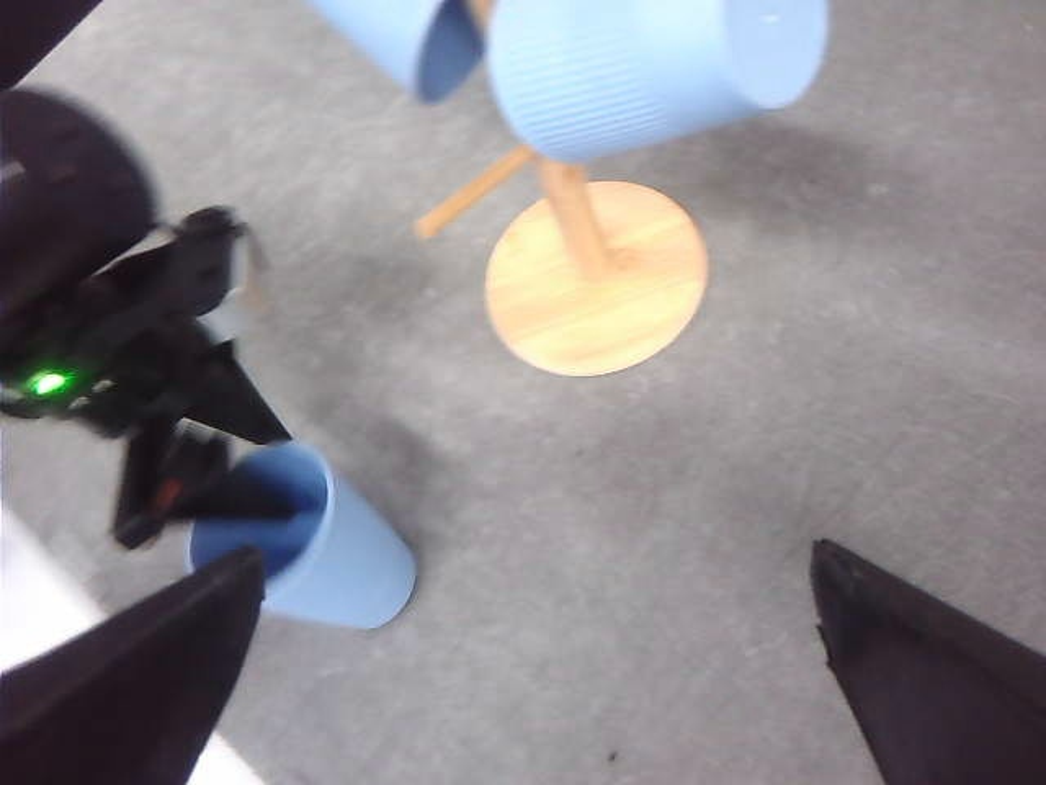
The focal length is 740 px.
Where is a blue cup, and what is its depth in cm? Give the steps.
Pixel: (597, 77)
Edge pixels: (492, 80), (811, 80)
Apparent size = 811 - 492 = 319 px
Actual size ~ 12.1 cm
Depth = focal length * actual size / apparent size = 740 * 12.1 / 319 = 28.1 cm
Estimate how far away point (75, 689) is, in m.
0.078
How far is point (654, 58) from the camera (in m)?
0.249
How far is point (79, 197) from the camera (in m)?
0.248
